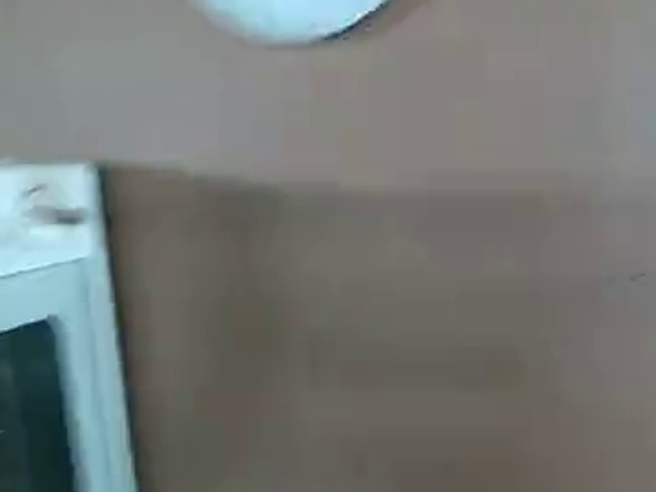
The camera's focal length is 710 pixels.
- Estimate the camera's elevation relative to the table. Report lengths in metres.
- 0.438 meters
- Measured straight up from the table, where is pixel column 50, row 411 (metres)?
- 0.105 meters
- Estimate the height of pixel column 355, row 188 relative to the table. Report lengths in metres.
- 0.000 meters
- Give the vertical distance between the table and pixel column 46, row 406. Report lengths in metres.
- 0.108 meters
